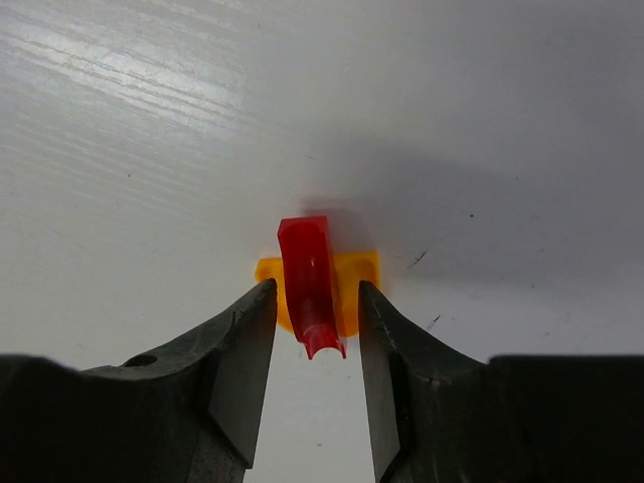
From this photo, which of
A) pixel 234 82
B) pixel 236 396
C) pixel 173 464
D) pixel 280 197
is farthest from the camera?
pixel 280 197

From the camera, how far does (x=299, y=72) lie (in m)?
0.115

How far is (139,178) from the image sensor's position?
0.139 metres

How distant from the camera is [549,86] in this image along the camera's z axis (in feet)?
0.368

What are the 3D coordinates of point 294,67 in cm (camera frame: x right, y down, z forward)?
(-1.0, -5.0, 11.4)

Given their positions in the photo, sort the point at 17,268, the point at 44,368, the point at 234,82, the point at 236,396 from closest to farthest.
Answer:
the point at 44,368, the point at 236,396, the point at 234,82, the point at 17,268

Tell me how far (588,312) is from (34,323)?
0.828 feet

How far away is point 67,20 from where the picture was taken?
0.361 feet

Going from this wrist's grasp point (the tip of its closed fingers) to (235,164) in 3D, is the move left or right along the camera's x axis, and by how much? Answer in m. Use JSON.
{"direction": "left", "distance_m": 0.026}

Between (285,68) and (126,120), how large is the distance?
0.055 m

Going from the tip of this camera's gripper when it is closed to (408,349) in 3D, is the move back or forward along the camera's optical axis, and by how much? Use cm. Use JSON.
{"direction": "back", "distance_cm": 6.6}

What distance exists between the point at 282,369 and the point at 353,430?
6.6 centimetres

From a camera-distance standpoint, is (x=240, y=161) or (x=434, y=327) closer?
(x=240, y=161)

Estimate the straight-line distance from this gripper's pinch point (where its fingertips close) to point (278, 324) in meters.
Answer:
0.041

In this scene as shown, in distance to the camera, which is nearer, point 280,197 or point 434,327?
point 280,197

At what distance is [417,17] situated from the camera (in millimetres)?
104

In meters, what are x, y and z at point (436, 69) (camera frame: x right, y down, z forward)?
(0.030, -0.048, 0.112)

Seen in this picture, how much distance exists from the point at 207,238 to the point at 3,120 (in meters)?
0.076

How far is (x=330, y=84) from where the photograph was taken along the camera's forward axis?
0.116 m

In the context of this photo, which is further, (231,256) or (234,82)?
(231,256)

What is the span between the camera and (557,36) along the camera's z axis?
105 mm

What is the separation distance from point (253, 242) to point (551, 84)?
0.365ft

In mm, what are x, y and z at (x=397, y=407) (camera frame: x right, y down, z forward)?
(10, 24, 57)

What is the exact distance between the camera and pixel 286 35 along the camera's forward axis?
10.9 cm

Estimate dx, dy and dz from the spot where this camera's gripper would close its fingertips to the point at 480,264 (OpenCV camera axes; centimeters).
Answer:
(6.3, -0.9, 0.2)

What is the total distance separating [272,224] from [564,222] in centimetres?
10.4

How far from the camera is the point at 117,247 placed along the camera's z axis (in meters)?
0.158
